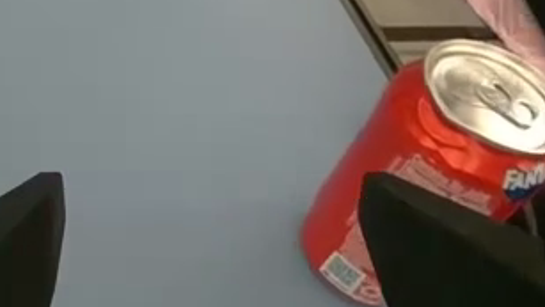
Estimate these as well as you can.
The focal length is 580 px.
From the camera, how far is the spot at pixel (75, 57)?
About 32.3cm.
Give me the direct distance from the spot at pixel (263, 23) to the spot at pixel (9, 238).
About 34.3cm.
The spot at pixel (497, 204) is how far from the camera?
About 22.5cm.
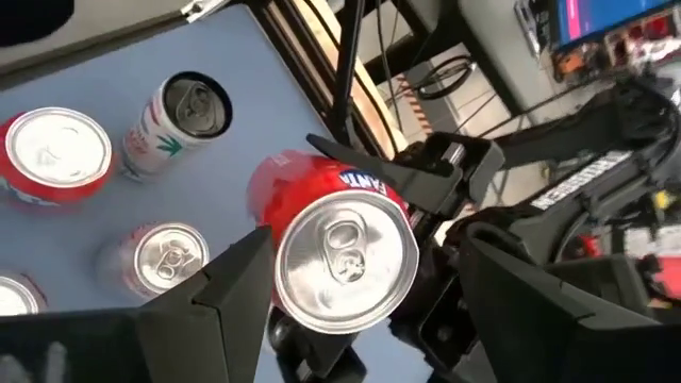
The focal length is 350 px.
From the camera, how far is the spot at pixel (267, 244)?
About 9.0cm.
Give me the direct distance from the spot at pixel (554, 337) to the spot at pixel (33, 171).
About 28.1cm.
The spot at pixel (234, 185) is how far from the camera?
About 44.4cm.
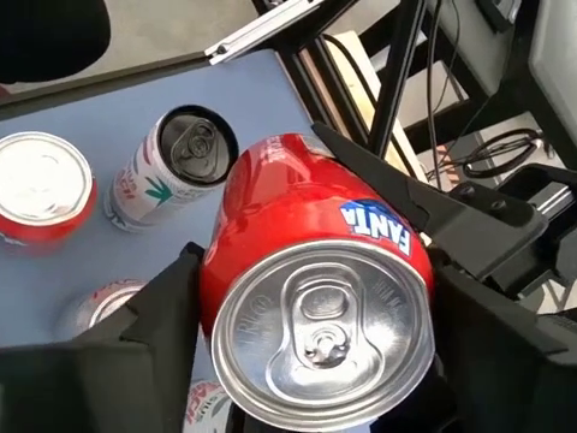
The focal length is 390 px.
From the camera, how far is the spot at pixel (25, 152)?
About 21.6cm.
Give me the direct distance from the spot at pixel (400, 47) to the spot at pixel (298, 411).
About 43.8cm.
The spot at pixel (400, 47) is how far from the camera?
About 44.1cm.
